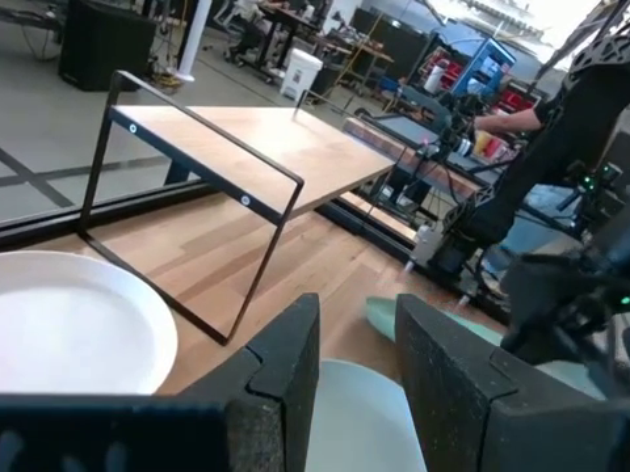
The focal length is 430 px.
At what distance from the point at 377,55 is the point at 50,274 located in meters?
4.379

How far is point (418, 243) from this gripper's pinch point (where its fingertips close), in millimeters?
676

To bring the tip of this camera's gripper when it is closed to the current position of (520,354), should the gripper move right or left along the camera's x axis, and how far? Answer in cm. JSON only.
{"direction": "right", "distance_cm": 18.8}

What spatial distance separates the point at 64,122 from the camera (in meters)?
2.628

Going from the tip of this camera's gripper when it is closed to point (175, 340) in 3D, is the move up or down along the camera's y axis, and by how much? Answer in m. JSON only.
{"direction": "down", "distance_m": 0.069}

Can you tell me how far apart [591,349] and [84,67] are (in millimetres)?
3624

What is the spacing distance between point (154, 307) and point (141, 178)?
2197mm

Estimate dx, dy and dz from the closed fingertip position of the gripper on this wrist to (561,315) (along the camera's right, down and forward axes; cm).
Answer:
(20.2, 4.9, 25.3)

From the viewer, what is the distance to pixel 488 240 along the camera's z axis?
2.230ft

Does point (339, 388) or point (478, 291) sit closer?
point (339, 388)

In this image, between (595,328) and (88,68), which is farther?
(88,68)

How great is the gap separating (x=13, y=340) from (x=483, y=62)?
3.358 m

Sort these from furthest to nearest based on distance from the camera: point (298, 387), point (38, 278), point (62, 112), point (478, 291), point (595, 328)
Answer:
1. point (62, 112)
2. point (478, 291)
3. point (38, 278)
4. point (595, 328)
5. point (298, 387)

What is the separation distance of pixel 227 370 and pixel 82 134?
2944mm

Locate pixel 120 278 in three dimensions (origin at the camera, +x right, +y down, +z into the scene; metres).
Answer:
(-0.185, 0.041, 0.406)

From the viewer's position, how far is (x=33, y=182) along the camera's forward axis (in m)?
1.974

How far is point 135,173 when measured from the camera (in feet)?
7.897

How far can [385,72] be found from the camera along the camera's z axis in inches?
170.04

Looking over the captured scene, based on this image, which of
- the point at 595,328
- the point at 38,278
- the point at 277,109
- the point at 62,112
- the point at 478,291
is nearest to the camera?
the point at 595,328

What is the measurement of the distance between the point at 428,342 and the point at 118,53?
377.7cm

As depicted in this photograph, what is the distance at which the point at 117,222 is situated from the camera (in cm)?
50.6

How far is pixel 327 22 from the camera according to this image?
4.442m

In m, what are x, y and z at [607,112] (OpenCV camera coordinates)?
(0.370, -0.157, 0.526)

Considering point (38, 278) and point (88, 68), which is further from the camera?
point (88, 68)

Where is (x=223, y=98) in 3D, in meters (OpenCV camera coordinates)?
(-0.857, -1.292, 4.028)

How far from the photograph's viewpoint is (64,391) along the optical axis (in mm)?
320

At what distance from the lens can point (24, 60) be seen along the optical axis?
10.478 feet
